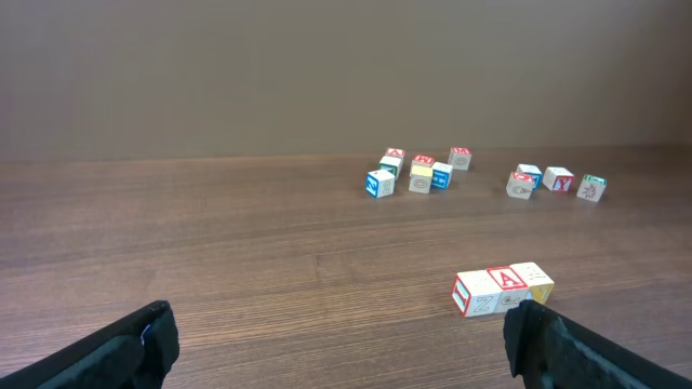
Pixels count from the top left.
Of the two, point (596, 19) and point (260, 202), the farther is point (596, 19).
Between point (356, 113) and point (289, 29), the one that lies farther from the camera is point (356, 113).
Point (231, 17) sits 50.1 centimetres from the camera.
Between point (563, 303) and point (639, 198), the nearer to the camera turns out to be point (563, 303).
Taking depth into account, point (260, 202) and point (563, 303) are 36.7 centimetres apart.
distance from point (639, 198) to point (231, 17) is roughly 68.6 centimetres
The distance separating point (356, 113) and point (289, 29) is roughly 17.3 centimetres.
